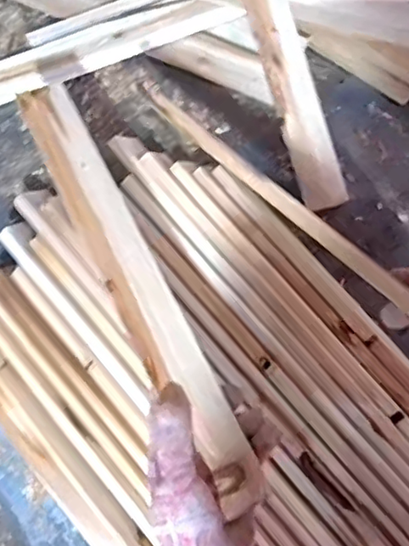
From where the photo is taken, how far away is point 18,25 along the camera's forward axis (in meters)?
0.77

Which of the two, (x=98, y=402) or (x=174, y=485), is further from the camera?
(x=98, y=402)

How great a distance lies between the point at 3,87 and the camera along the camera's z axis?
73.4cm

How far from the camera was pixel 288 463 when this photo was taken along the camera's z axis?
62.9 centimetres

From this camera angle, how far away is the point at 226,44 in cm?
73.0

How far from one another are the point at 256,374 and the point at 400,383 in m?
0.14

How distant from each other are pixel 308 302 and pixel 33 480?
348 millimetres

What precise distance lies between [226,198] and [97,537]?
1.201 feet

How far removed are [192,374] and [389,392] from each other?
0.726 ft

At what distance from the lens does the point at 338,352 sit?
64.3cm

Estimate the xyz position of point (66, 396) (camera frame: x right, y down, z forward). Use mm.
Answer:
(-141, 125, 656)

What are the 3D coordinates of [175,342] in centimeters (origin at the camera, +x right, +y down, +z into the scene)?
(-2.5, 5.8, 54.1)

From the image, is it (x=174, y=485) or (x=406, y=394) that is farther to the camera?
(x=406, y=394)

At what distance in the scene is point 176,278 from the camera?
662 millimetres

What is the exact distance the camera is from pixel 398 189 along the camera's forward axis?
2.318 ft

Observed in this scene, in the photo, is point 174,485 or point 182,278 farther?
point 182,278

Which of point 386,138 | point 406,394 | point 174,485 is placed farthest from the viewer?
point 386,138

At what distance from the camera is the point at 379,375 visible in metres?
0.64

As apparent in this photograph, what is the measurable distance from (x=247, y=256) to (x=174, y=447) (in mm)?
239

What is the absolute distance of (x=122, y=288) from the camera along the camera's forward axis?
21.80 inches

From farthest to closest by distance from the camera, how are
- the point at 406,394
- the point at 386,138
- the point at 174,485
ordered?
the point at 386,138 → the point at 406,394 → the point at 174,485

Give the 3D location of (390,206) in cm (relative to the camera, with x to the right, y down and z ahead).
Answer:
(21.5, -7.7, 70.4)

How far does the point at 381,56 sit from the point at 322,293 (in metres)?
0.29
